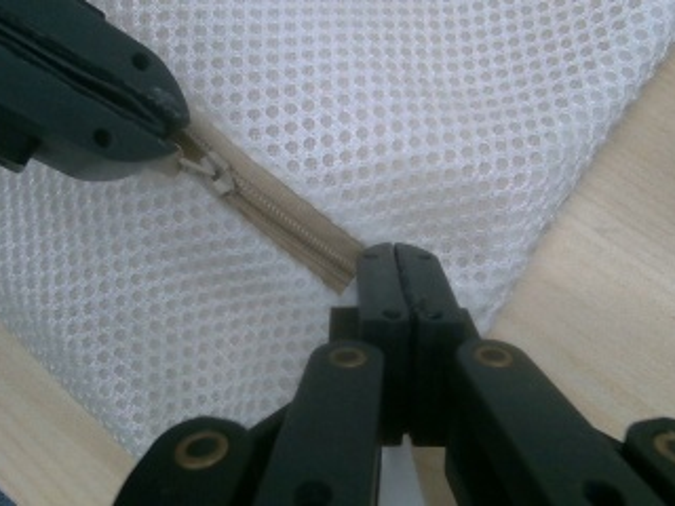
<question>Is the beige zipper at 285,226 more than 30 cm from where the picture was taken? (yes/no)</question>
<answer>no</answer>
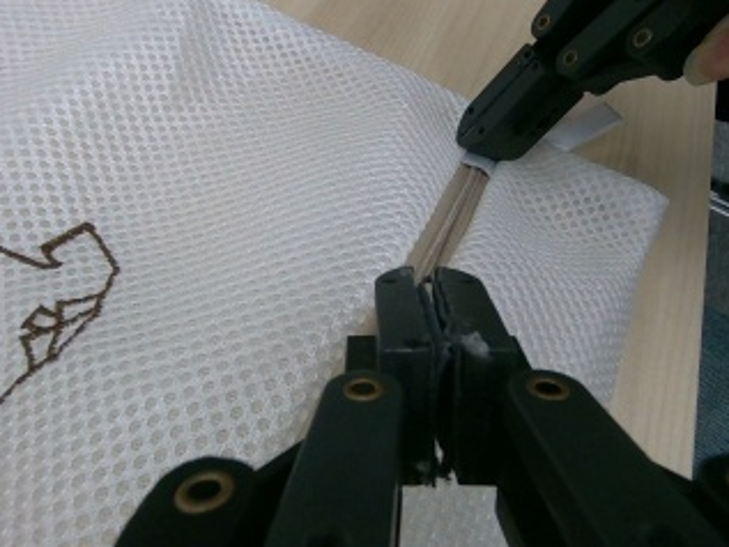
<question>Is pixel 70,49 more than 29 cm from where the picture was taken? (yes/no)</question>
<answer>no</answer>
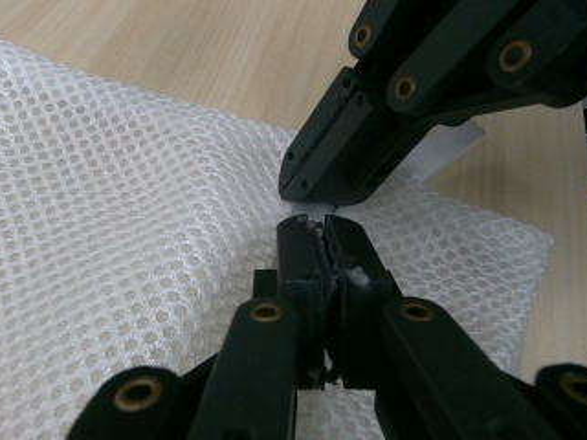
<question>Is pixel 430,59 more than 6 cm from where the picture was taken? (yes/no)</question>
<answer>yes</answer>
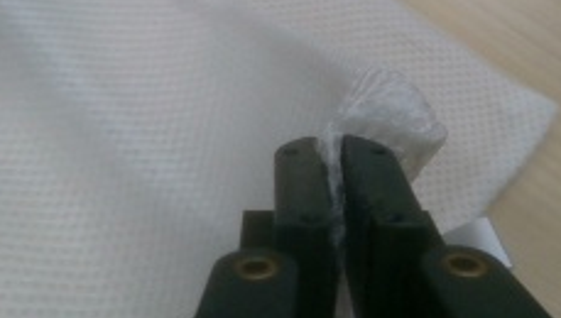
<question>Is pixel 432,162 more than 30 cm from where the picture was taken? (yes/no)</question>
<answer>no</answer>
